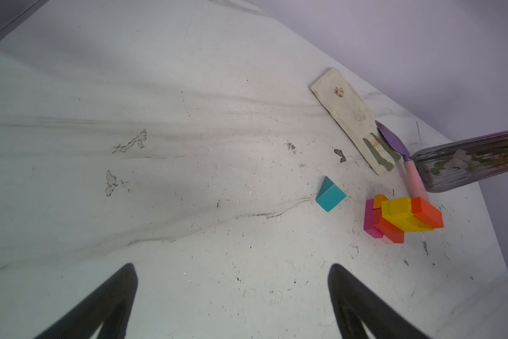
Query: Gripper shoves the pink block at pixel (x=373, y=232) sideways, camera view: which way does it go, left or right?
Result: Right.
Query: If the camera wanted to lean toward the pink block at pixel (x=373, y=232), which way would it lean, right or left?
Result: Right.
